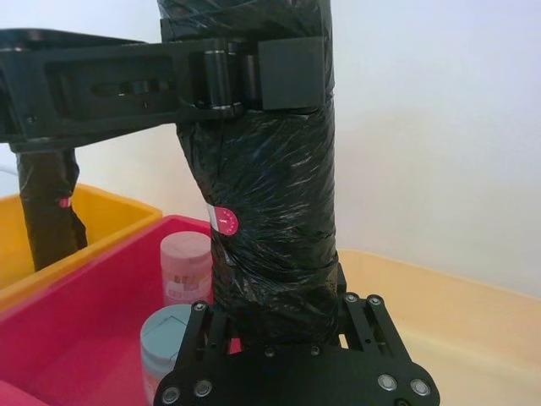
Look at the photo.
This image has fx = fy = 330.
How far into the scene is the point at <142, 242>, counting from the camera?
Approximately 348 mm.
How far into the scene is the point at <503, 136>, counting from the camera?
Approximately 338 mm.
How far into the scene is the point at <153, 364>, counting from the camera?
Approximately 201 mm.
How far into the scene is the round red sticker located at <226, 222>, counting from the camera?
Approximately 114 mm.
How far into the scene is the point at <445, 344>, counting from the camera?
Approximately 343 mm.
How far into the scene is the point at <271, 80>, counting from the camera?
Approximately 88 mm.
